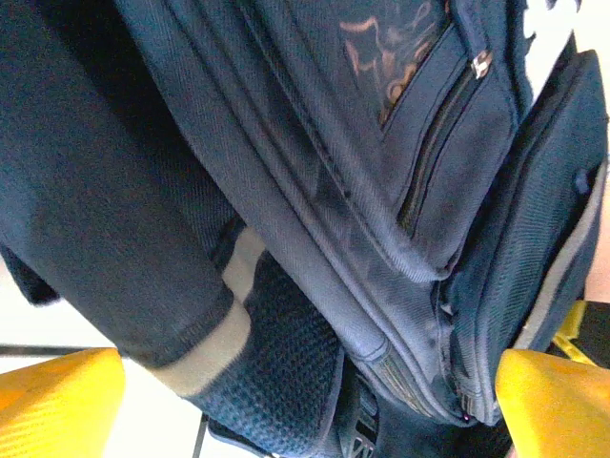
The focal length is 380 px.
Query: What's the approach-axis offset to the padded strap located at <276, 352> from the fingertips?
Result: 0.9 inches
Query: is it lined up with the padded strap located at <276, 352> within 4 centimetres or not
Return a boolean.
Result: true
